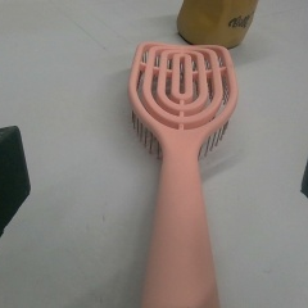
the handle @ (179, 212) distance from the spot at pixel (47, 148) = 9.9 centimeters
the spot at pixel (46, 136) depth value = 18.3 centimeters
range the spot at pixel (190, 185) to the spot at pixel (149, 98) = 6.9 centimeters
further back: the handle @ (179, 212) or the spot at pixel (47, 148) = The spot at pixel (47, 148)
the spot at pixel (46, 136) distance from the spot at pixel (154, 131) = 7.2 centimeters
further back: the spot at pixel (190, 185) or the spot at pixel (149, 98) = The spot at pixel (149, 98)
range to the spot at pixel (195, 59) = 21.9 centimeters
